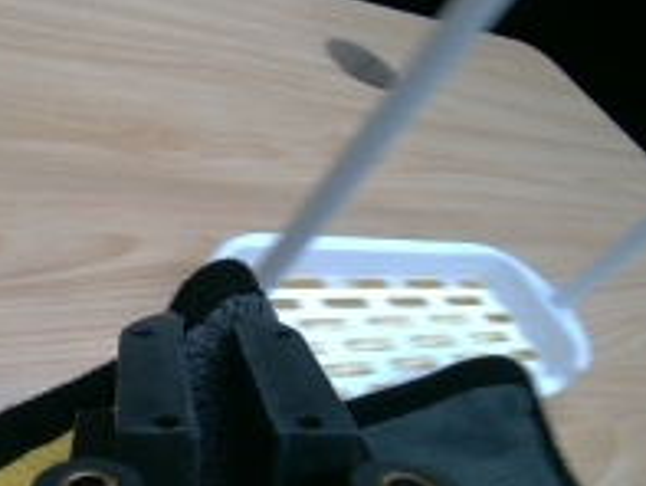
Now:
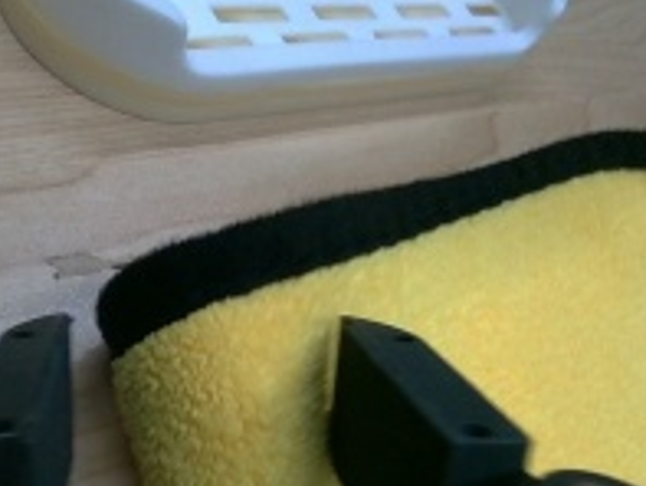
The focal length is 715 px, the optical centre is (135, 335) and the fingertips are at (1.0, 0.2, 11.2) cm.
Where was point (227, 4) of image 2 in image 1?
[331, 363]
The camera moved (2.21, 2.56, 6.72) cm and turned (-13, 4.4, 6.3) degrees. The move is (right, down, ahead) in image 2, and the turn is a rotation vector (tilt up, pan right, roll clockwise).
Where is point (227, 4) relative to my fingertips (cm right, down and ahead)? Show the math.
Same point in image 1: (331, 363)
Lens distortion: small
Without the rotation = (331, 363) rotated by (13, -4.4, -6.3) degrees = (269, 181)
Disparity in y = 181 - 4 = 177 px
Pixels from centre = 181 - 335 = -154 px
Depth = (focal length · move down - pixels from centre · move ahead) / disparity = (715 · 2.56 - (-154) · 6.72) / 177 = (1830.4 - (-1034.88)) / 177 = 2865.28 / 177 = 16.2 cm
Right of the camera = (x - centre x) · depth / focal length = (227 - 135) · 16.2 / 715 = 2.1 cm
Down from the camera = (y - centre y) · depth / focal length = (4 - 335) · 16.2 / 715 = -7.5 cm
Offset = (right, down, depth) - fingertips = (2.1, -7.5, 16.2) - (1.0, 0.2, 11.2) = (1.1, -7.7, 5.0) cm
Would closing now pinch that exact spot? no
